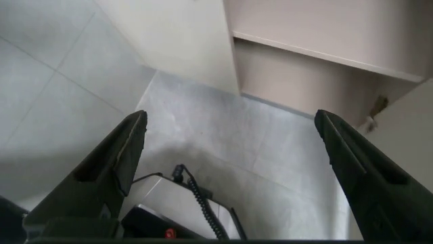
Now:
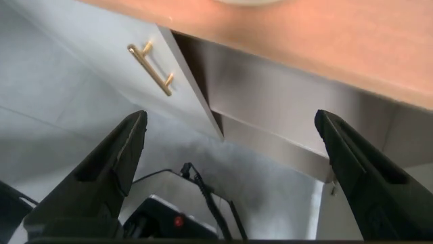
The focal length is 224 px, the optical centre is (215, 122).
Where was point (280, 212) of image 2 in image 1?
[304, 167]
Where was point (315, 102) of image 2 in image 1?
[350, 18]
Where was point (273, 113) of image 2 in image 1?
[304, 34]
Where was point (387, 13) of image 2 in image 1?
out of view
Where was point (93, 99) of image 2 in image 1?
[101, 48]
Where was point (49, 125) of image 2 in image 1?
[55, 68]
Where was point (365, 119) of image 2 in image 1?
[410, 29]
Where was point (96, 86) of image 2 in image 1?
[104, 32]
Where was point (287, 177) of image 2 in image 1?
[310, 130]
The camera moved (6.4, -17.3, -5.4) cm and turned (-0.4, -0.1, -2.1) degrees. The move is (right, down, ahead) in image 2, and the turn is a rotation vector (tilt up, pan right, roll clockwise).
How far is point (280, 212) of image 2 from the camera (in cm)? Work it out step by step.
Match in image 1: (304, 167)
Lens distortion: small
With the camera's turn undone = (304, 167) rotated by (0.4, 0.1, 2.1) degrees = (303, 169)
Disparity in y = 169 − 212 = -43 px
Pixels from centre = 169 − 122 = 47 px
Depth = (focal length × move down − pixels from centre × move ahead) / disparity = (224 × (-17.3) − 47 × (-5.4)) / (-43) = (-3875.2 − (-253.8)) / (-43) = -3621.4 / (-43) = 84.2 cm
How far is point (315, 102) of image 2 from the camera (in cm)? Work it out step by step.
Match in image 1: (350, 18)
Lens distortion: small
With the camera's turn undone = (350, 18) rotated by (0.4, 0.1, 2.1) degrees = (355, 21)
Disparity in y = 21 − 102 = -81 px
Pixels from centre = 21 − 122 = -101 px
Depth = (focal length × move down − pixels from centre × move ahead) / disparity = (224 × (-17.3) − (-101) × (-5.4)) / (-81) = (-3875.2 − 545.4) / (-81) = -4420.6 / (-81) = 54.6 cm
